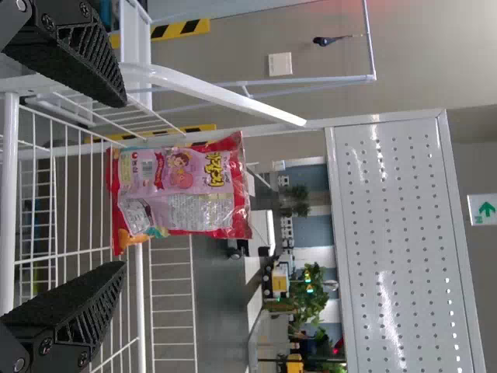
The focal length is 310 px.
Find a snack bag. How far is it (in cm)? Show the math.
Pixel: (182, 189)
Endpoints: (112, 201), (246, 184)
Size in the image = √((246 - 112)² + (201 - 184)²) = 135 px
True size ≈ 20.6 cm
Distance = focal length × true size / size in the image = 310 × 20.6 / 135 = 47.3 cm
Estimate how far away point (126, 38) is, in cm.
139.4
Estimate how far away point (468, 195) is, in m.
2.168
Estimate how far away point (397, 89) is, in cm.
145.1
